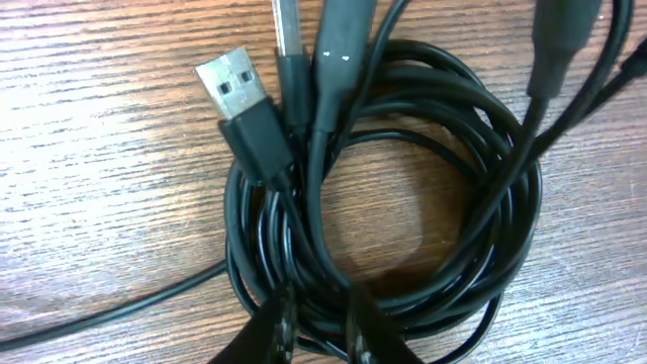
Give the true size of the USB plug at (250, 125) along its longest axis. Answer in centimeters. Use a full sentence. The true length of the USB plug at (250, 125), not its pixel size, is 3 centimetres.
